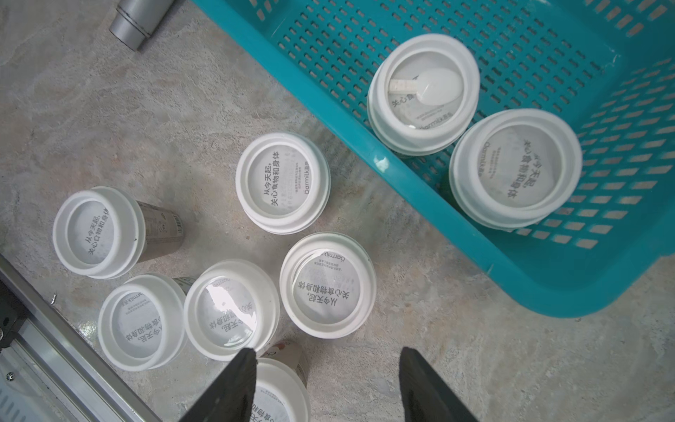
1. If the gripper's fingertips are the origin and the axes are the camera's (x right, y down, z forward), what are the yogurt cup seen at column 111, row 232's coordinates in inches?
(-7.0, -1.7, 3.9)
